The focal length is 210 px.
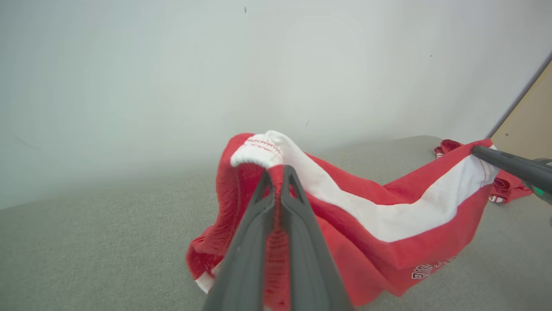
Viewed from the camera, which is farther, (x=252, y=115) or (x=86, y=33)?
(x=252, y=115)

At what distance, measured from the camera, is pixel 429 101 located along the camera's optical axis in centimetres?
74.6

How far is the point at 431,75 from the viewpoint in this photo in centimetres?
66.9

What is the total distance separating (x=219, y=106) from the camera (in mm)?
439

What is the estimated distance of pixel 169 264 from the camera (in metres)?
0.225

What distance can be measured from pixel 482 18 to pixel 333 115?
585 mm

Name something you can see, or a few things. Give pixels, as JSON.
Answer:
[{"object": "cloth", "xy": [387, 224]}]

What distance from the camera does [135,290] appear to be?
0.201 m

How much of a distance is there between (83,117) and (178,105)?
15.8 centimetres

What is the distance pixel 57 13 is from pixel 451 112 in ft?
3.900

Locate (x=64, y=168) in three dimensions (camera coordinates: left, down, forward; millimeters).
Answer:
(404, 11, 378)

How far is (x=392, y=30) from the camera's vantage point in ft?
1.677

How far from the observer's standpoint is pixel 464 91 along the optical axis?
790 mm

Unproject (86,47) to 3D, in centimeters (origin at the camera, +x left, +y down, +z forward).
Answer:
(28.7, -17.5, 29.9)

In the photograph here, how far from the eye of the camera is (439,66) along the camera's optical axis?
2.172 ft

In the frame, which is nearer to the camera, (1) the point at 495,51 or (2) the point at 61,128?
(2) the point at 61,128

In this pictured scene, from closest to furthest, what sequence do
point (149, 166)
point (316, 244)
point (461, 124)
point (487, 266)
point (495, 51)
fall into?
point (316, 244), point (487, 266), point (149, 166), point (495, 51), point (461, 124)

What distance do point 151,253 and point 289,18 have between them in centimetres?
45.0
